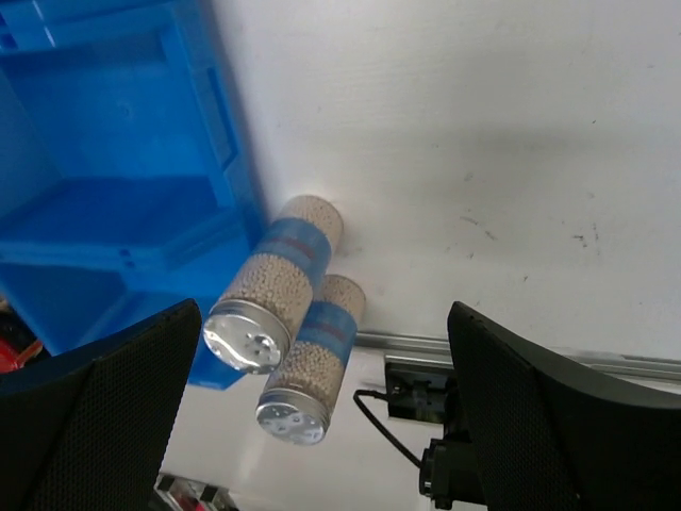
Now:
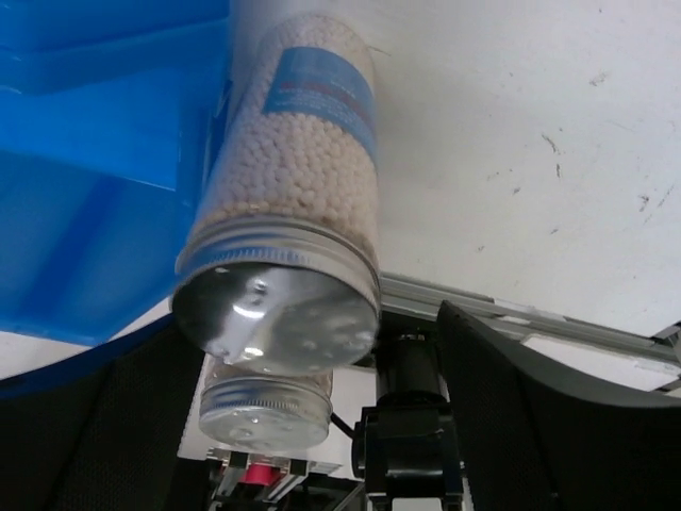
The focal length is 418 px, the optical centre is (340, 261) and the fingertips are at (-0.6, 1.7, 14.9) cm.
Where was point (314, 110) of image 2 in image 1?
[266, 251]
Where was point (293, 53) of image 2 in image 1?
[274, 224]
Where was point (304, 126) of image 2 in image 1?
[258, 259]
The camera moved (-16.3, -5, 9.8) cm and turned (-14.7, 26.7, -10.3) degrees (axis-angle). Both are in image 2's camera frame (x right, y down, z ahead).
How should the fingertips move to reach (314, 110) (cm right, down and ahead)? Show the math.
Match in image 1: (266, 251)
Lens distortion: small
Corrected for the turn = (266, 251) rotated by (14.7, -26.7, 10.3) degrees = (33, 85)
Parallax in x = 33 − 314 = -281 px
Pixels from centre = 33 − 340 = -307 px
Depth = (focal length × move right − pixels from centre × move ahead) / parallax = (418 × (-16.3) − (-307) × 9.8) / (-281) = (-6813.4 − (-3008.6)) / (-281) = -3804.8 / (-281) = 13.5 cm
Right of the camera = (x − centre x) × depth / focal length = (314 − 340) × 13.5 / 418 = -0.8 cm
Down from the camera = (y − centre y) × depth / focal length = (110 − 261) × 13.5 / 418 = -4.9 cm
From the fingertips = (right, down, depth) − fingertips = (-0.8, -4.9, 13.5) − (-0.6, 1.7, 14.9) = (-0.2, -6.6, -1.4) cm
Is that point where the fingertips would close? no
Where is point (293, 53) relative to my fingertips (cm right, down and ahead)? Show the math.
Match in image 1: (274, 224)
Lens distortion: small
Corrected for the turn = (274, 224) rotated by (14.7, -26.7, 10.3) degrees = (48, 52)
Parallax in x = 48 − 293 = -245 px
Pixels from centre = 48 − 340 = -292 px
Depth = (focal length × move right − pixels from centre × move ahead) / parallax = (418 × (-16.3) − (-292) × 9.8) / (-245) = (-6813.4 − (-2861.6)) / (-245) = -3951.8 / (-245) = 16.1 cm
Right of the camera = (x − centre x) × depth / focal length = (293 − 340) × 16.1 / 418 = -1.8 cm
Down from the camera = (y − centre y) × depth / focal length = (53 − 261) × 16.1 / 418 = -8.0 cm
From the fingertips = (right, down, depth) − fingertips = (-1.8, -8.0, 16.1) − (-0.6, 1.7, 14.9) = (-1.2, -9.7, 1.2) cm
Is that point where the fingertips would close? no
